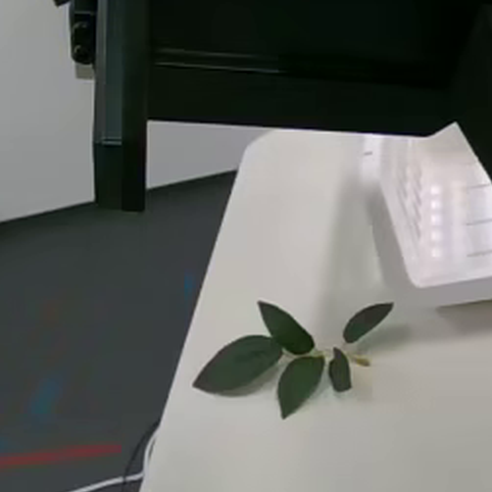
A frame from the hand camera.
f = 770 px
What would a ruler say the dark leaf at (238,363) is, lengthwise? 6.6 cm.
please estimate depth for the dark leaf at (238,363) 59.1 cm.
